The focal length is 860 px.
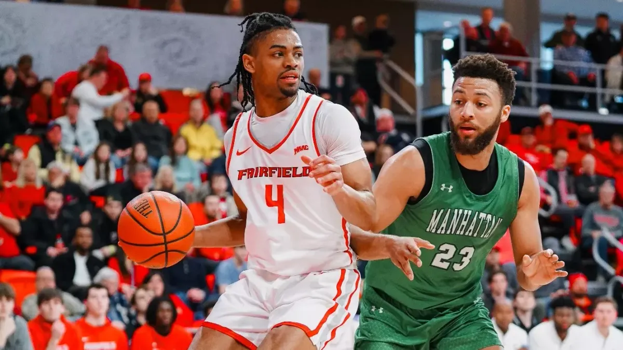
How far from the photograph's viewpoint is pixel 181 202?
4047mm

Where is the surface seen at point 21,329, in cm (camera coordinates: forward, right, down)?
(727, -245, 130)

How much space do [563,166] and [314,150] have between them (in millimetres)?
9046

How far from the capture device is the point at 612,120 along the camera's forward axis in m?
14.9

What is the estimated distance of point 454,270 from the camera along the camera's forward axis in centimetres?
415

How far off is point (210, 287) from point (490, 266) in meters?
3.11

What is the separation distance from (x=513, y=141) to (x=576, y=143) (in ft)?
3.54

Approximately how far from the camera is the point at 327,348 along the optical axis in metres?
3.81

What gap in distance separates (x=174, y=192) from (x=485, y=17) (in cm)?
701

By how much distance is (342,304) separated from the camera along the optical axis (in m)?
3.79

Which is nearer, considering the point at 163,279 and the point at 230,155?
the point at 230,155

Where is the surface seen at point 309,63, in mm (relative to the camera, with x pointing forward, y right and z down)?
(12148, -26, -1577)

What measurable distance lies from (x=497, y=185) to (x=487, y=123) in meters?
0.31

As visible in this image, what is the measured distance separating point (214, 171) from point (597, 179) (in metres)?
5.57

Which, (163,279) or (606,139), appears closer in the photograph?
(163,279)

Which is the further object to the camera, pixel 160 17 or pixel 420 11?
pixel 420 11

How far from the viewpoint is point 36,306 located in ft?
25.5

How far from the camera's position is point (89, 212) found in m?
8.60

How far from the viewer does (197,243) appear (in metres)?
4.21

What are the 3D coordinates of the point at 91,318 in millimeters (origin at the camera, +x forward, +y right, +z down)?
(7574, -1941, 1262)

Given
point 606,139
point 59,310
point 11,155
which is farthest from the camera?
point 606,139

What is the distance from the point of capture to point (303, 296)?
145 inches

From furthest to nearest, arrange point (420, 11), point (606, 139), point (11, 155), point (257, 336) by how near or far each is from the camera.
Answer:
point (420, 11)
point (606, 139)
point (11, 155)
point (257, 336)
